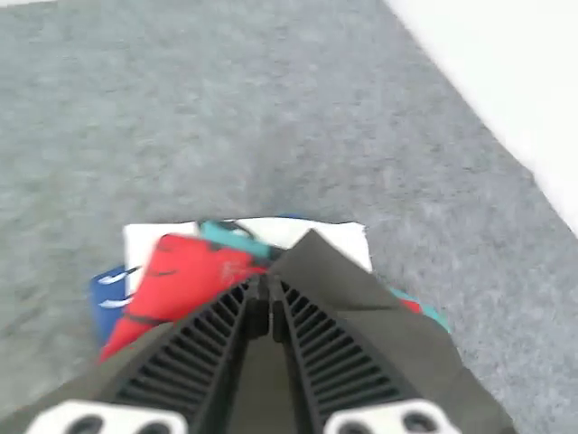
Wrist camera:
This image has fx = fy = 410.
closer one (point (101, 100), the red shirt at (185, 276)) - The red shirt at (185, 276)
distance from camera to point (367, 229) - 31.5 cm
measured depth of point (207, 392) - 8.3 cm
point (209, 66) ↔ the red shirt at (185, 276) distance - 21.7 cm
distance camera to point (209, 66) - 35.3 cm
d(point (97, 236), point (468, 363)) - 26.3 cm
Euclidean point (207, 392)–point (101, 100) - 28.9 cm
